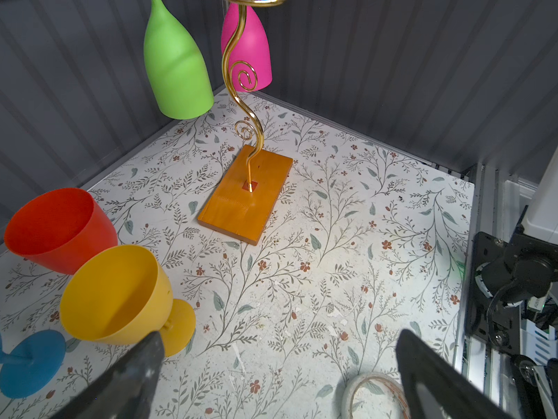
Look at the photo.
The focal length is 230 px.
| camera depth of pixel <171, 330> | 34.8 cm |
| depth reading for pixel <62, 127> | 44.1 cm |
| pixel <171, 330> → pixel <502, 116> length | 74.0 cm |
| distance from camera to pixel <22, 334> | 34.0 cm |
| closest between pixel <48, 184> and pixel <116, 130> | pixel <48, 184> |
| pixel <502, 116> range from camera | 49.6 cm |
